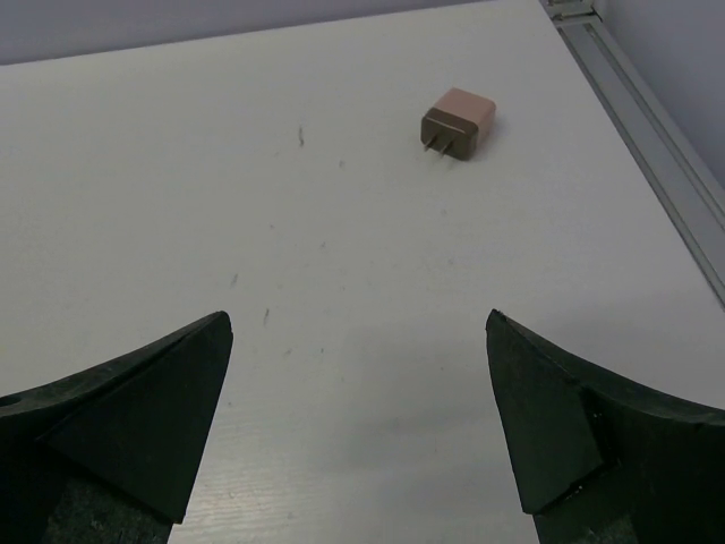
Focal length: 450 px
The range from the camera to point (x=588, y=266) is 28 cm.
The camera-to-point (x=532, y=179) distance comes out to 32 cm.
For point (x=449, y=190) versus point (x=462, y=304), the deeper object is point (x=449, y=190).
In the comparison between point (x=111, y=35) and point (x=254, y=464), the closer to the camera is point (x=254, y=464).
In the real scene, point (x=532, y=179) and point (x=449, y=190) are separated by 6 cm, point to point.
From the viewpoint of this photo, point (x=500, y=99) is 37 cm away.
